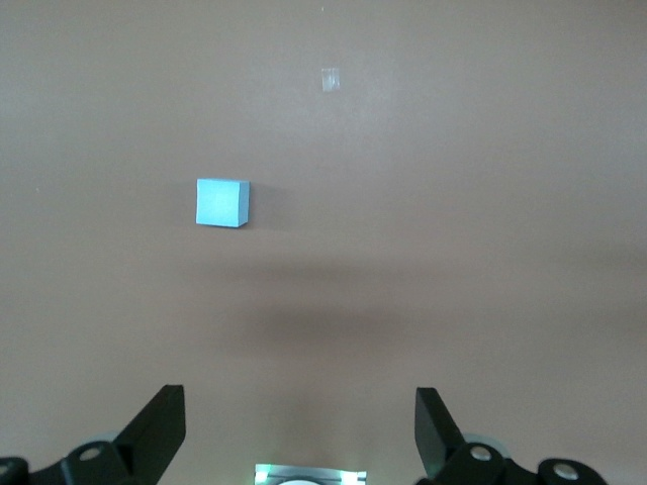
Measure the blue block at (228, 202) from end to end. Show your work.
Actual size ≈ 7.0 cm
Edges: (197, 202), (248, 203)
Size in the image = √((248 − 197)² + (203 − 202)²) = 51 px
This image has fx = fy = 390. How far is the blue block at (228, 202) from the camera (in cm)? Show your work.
Depth = focal length × actual size ÷ size in the image = 390 × 7.0 ÷ 51 = 53.5 cm
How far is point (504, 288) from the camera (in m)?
0.606
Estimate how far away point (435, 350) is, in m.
0.629
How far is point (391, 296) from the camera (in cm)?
61.3
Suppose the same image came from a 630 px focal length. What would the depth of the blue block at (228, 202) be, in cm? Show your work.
Depth = focal length × actual size ÷ size in the image = 630 × 7.0 ÷ 51 = 86.5 cm
